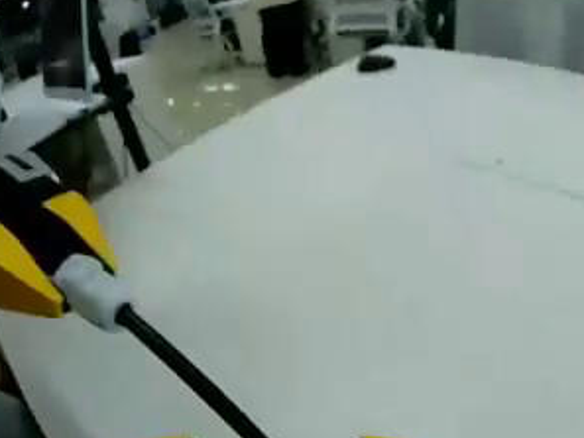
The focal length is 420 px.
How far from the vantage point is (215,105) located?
134.44 inches

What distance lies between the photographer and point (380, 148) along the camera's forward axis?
61.8 cm

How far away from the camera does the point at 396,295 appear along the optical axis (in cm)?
37.1

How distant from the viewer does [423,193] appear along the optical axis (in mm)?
498

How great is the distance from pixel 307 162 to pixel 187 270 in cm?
25.7

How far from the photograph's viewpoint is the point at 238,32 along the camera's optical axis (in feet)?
13.50

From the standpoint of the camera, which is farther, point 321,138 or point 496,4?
point 496,4

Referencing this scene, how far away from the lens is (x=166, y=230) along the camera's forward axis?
0.52 m

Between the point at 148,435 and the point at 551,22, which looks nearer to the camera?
the point at 148,435

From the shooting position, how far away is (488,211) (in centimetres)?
45.0

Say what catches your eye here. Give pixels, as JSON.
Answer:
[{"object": "black cable", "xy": [219, 403]}]

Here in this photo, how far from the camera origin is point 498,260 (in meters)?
0.38

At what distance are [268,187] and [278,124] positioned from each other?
231 mm

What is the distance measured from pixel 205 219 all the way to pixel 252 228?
74 mm

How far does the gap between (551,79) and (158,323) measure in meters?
0.97

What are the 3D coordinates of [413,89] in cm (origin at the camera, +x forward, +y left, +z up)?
(82.2, -25.8, 27.3)

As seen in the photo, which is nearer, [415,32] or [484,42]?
[484,42]

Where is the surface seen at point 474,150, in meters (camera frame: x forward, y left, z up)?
(0.568, -0.271, 0.103)
